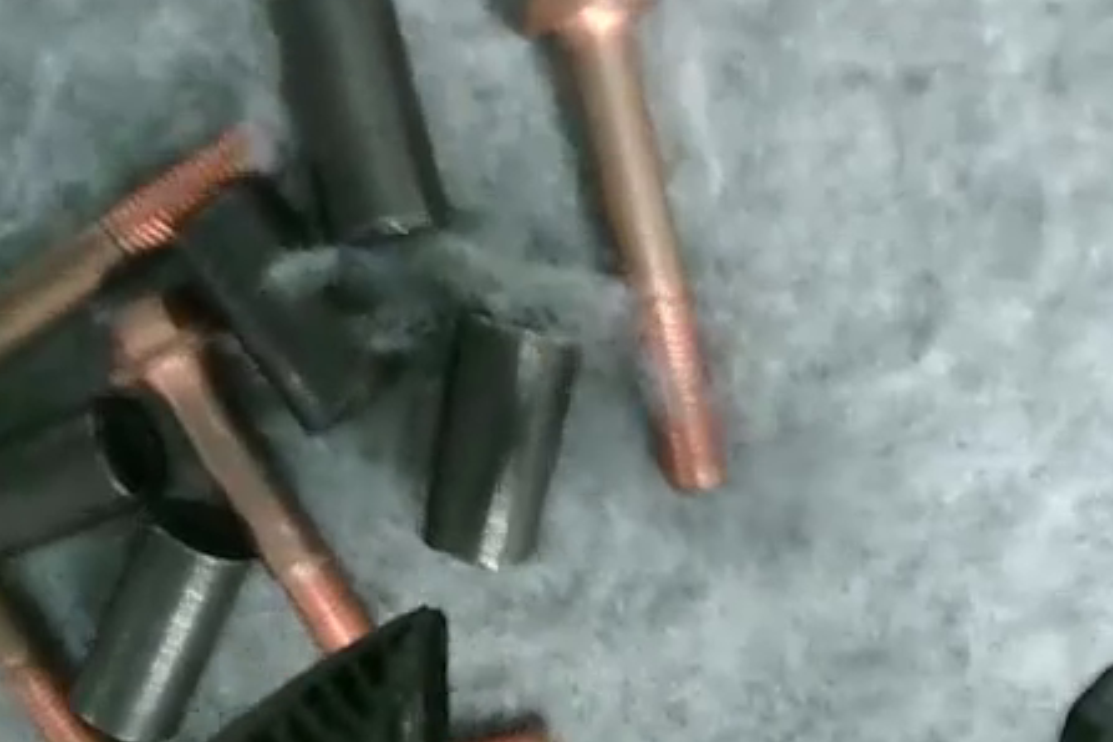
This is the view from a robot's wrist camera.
How far does the sleeve at (499,434) lie from the point of view of this shot? Answer: roughly 15.3 centimetres
From this photo, how wide is the sleeve at (499,434)? Answer: roughly 1.8 centimetres
Need to know how long the sleeve at (499,434) is before moving on. Answer: roughly 3.4 centimetres
